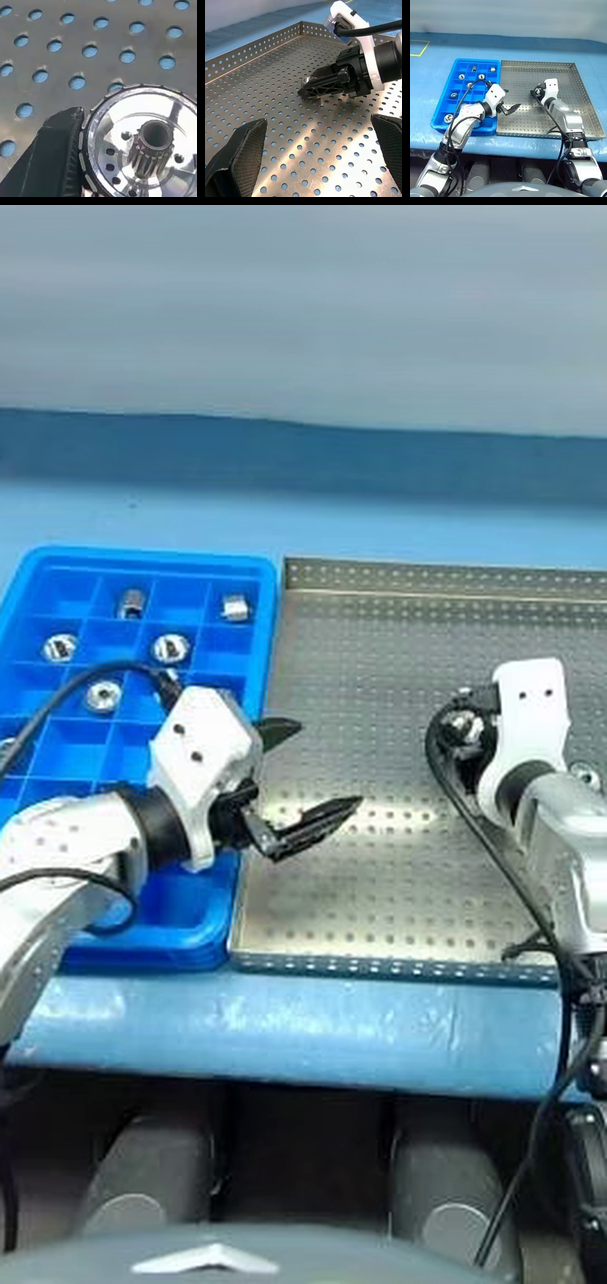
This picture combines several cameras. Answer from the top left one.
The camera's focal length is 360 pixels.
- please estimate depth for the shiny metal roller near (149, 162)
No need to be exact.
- 9 cm.
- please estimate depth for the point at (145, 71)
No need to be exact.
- 15 cm.
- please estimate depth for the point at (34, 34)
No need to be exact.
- 17 cm.
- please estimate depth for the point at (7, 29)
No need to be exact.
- 18 cm.
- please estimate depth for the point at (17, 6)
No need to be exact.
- 18 cm.
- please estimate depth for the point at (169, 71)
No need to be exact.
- 15 cm.
